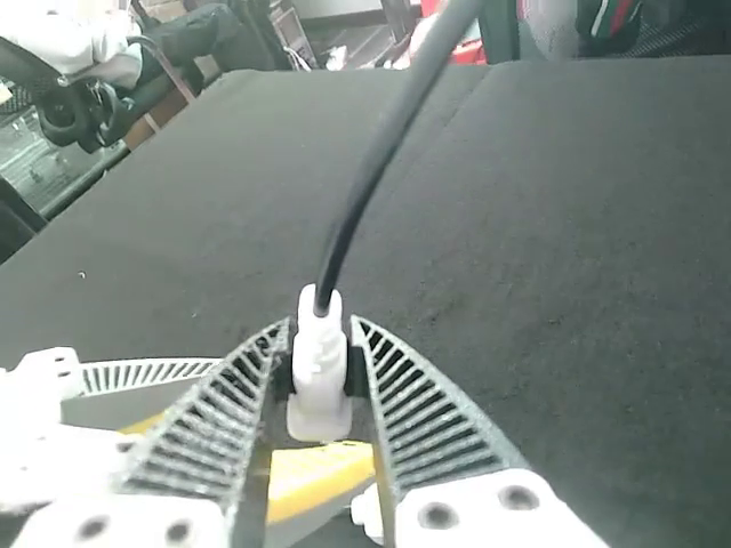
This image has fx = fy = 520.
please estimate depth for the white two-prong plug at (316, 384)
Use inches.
4.7 in
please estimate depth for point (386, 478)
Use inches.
3.4 in
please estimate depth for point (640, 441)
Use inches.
8.3 in
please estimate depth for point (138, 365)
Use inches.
6.8 in
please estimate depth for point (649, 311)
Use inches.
9.8 in
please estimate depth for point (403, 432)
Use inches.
3.7 in
